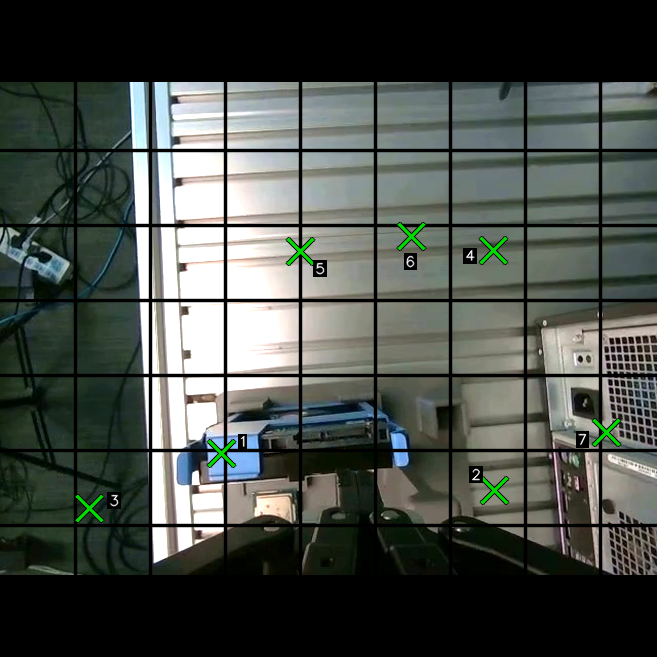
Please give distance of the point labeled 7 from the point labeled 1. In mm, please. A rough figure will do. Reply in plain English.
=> Measured in 3D, the distance from the point labeled 7 to the point labeled 1 is 288 mm.
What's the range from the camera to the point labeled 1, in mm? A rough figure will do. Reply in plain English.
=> The distance between the lens and the point labeled 1 is 204 mm.
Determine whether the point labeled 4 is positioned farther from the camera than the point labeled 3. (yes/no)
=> No.
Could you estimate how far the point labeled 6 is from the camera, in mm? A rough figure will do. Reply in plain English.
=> From the viewpoint of this photo, the point labeled 6 is 375 mm away.
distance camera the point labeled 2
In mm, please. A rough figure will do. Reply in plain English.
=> Relative to the camera, the point labeled 2 sits at a depth of 365 mm.
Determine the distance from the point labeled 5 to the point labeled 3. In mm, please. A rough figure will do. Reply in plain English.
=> From the point labeled 5 to the point labeled 3 it is 1181 mm.
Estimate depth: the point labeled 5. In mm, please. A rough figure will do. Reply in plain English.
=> The point labeled 5 sits 372 mm from the camera.
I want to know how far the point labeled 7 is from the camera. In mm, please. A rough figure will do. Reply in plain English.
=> The camera is separated from the point labeled 7 by 309 mm.
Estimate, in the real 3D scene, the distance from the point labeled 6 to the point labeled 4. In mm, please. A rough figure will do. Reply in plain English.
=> A straight line from the point labeled 6 to the point labeled 4 would be 79 mm long.
